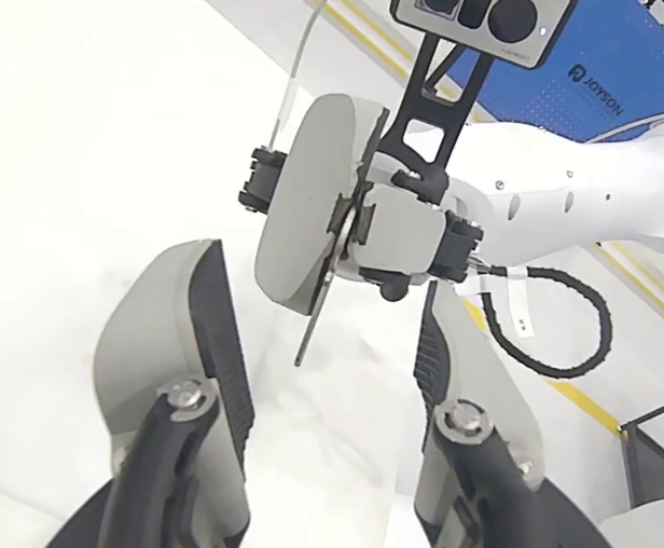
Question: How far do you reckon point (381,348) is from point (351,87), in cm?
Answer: Best guess: 225 centimeters.

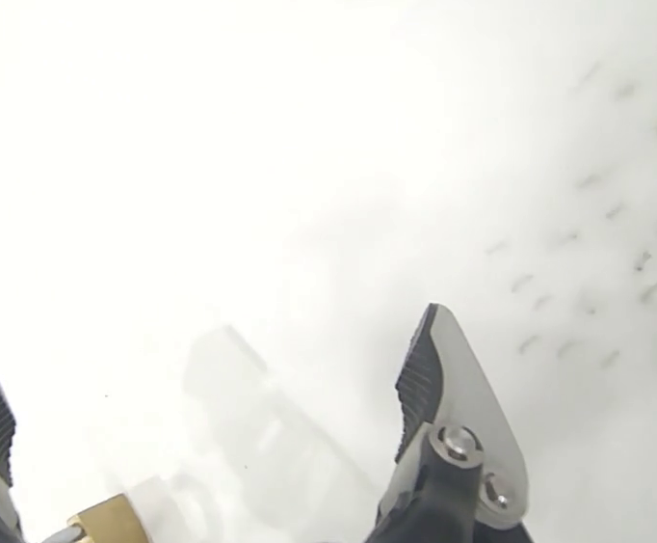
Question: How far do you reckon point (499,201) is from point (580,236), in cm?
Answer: Best guess: 3 centimeters.

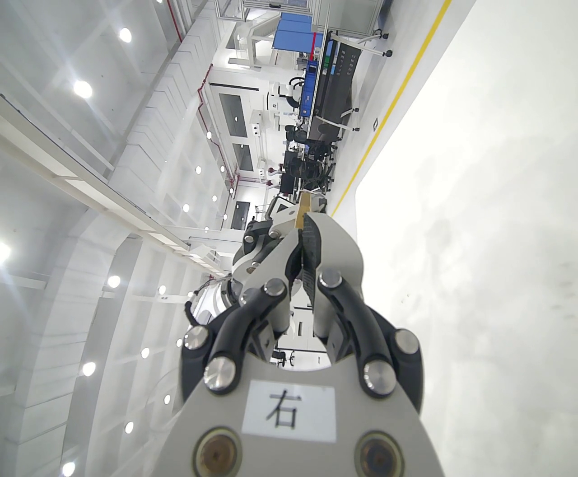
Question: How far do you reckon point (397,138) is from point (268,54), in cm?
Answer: Best guess: 748 centimeters.

